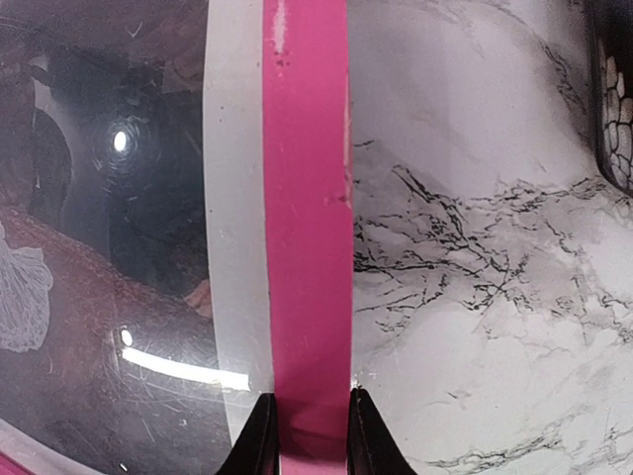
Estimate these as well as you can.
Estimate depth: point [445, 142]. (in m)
about 0.130 metres
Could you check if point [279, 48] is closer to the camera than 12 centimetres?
yep
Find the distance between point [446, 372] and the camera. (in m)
about 0.146 metres
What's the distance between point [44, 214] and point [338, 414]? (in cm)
about 16.0 centimetres
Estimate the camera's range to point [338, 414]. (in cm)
about 8.2 centimetres
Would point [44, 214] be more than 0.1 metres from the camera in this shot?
yep
